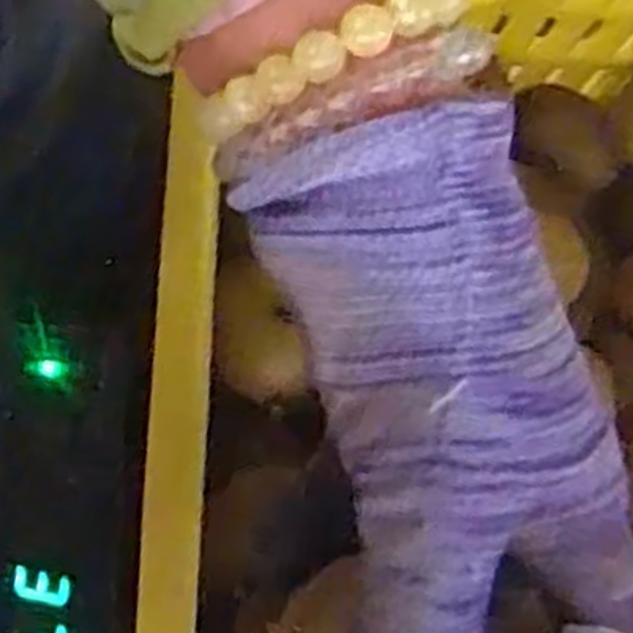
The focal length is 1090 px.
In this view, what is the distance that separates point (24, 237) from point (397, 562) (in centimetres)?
43.6

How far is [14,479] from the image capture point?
0.59m

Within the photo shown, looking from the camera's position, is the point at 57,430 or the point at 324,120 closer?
the point at 324,120

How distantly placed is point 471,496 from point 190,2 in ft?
0.35

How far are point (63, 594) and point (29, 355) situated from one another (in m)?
0.13

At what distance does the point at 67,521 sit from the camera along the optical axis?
58.2cm

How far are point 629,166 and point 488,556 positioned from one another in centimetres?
37.9

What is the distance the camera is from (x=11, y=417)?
1.940 ft

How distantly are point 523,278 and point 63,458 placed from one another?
42.4 cm

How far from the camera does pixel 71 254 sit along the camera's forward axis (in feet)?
1.95

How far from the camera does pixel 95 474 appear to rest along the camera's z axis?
23.15 inches

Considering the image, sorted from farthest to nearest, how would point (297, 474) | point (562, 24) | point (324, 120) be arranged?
point (562, 24) > point (297, 474) > point (324, 120)

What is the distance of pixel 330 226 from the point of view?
0.678 ft

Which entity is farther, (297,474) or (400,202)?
(297,474)

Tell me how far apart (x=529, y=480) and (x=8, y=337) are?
435mm

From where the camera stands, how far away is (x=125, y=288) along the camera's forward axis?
597 millimetres

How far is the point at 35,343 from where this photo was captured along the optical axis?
595 millimetres

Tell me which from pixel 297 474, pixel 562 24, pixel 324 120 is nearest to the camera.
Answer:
pixel 324 120

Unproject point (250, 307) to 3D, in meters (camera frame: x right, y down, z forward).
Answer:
(-0.030, -0.005, 0.484)

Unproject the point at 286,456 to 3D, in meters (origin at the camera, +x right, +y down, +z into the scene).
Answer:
(-0.014, 0.060, 0.485)

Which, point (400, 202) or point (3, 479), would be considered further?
point (3, 479)

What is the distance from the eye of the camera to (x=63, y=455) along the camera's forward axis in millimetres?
590

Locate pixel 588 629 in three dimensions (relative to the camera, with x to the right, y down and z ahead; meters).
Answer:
(0.058, 0.067, 0.253)
